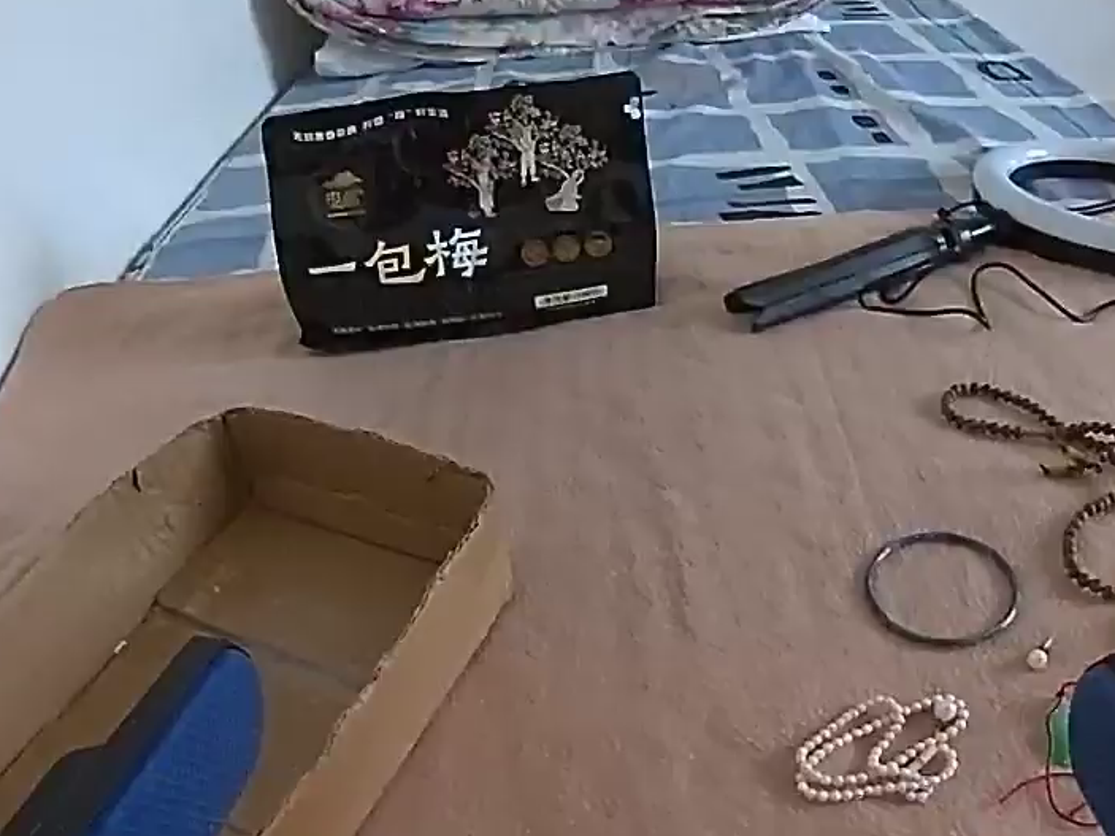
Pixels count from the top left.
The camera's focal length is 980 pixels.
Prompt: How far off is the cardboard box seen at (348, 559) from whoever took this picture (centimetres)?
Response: ~43.7 cm

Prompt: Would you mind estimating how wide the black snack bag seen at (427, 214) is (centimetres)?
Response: ~15.0 cm

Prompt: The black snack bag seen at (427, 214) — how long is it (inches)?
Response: ~9.3 in

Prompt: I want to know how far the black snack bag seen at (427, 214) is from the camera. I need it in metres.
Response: ~0.579 m

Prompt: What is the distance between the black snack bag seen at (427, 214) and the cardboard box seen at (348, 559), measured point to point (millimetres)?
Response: ~233 mm

